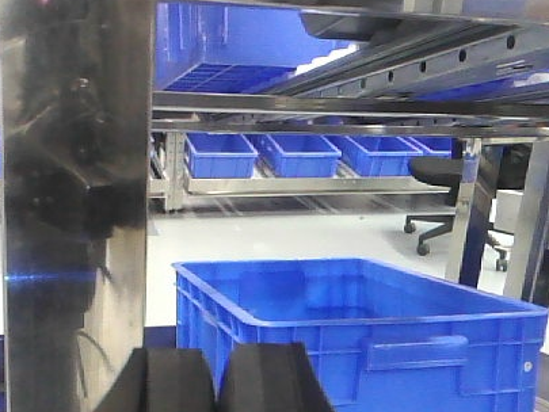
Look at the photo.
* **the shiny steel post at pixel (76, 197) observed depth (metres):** 0.178
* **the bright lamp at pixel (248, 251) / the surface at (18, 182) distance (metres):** not found
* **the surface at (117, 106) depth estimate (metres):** 0.176
